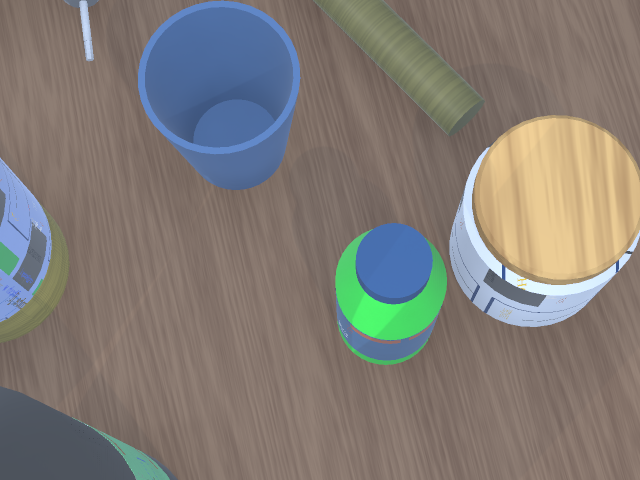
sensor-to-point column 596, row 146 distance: 54cm
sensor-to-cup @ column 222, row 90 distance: 64cm
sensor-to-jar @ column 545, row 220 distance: 53cm
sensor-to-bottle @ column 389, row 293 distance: 51cm
